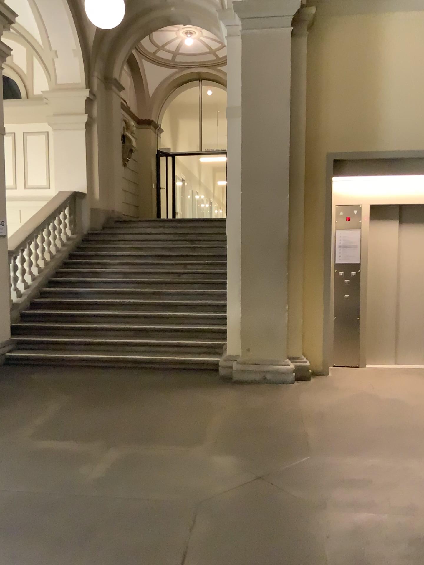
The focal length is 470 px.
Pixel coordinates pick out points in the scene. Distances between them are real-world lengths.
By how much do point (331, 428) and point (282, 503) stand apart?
1289 millimetres

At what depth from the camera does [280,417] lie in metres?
4.27

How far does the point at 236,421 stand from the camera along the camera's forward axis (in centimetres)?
417

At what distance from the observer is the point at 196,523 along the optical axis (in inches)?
105

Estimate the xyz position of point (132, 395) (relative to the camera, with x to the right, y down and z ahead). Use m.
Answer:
(-0.81, 1.23, 4.88)

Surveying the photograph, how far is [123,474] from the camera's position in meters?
3.22

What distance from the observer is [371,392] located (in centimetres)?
493

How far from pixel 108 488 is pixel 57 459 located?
60cm

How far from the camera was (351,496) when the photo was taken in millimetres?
2930

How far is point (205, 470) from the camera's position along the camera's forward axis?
3279mm

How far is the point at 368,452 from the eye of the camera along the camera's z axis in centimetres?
354

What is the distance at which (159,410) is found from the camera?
4.45 meters

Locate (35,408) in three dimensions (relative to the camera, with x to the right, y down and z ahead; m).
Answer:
(-1.66, 1.25, 4.45)

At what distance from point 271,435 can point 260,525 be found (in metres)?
1.27

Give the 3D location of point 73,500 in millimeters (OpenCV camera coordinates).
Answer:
(-848, 1380, 2891)
